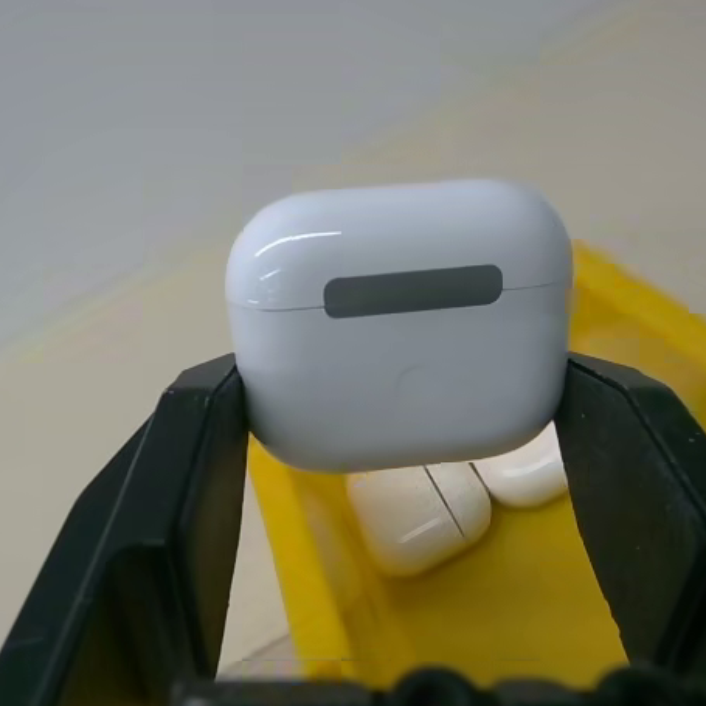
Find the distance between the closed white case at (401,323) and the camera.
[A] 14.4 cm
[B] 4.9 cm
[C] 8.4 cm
C

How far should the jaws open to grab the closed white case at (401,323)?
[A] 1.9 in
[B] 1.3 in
A

